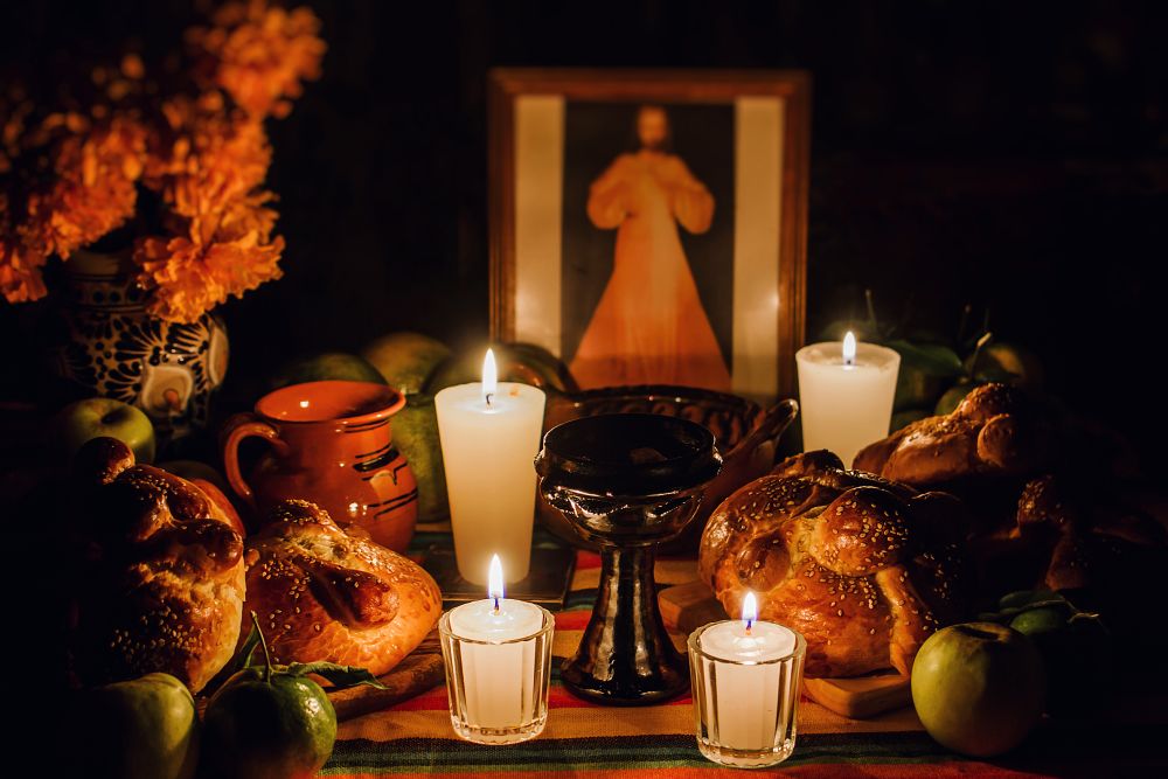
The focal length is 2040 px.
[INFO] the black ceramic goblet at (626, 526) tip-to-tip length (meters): 0.18
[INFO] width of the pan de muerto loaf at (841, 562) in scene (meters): 0.17
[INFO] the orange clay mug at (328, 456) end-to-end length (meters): 0.14
